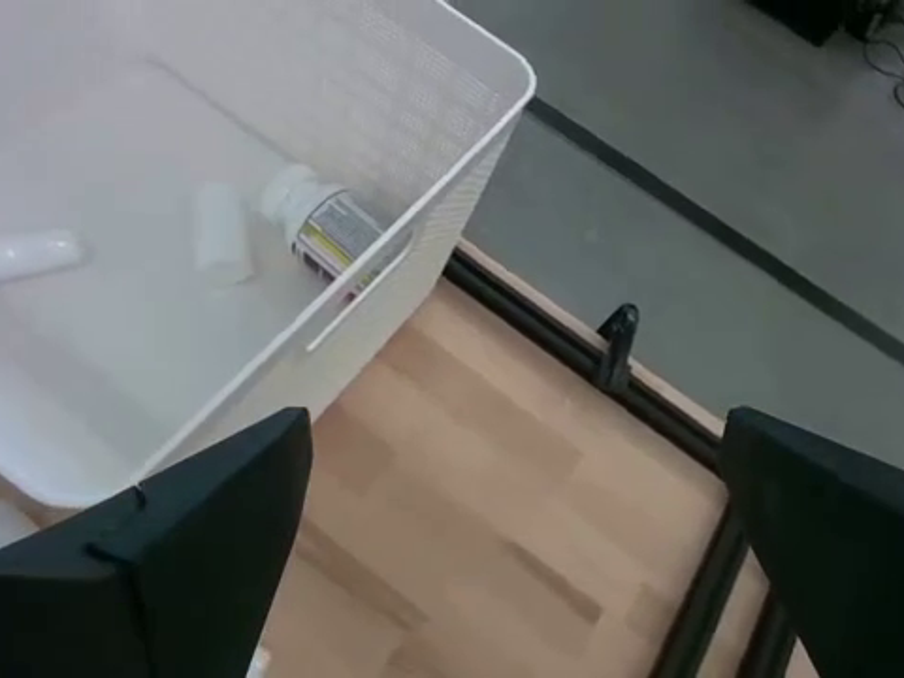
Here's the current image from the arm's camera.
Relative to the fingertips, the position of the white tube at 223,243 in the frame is higher.
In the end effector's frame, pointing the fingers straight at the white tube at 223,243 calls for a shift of 20 cm left and 4 cm down.
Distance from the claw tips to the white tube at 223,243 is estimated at 41 cm.
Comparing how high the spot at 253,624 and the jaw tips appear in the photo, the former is lower.
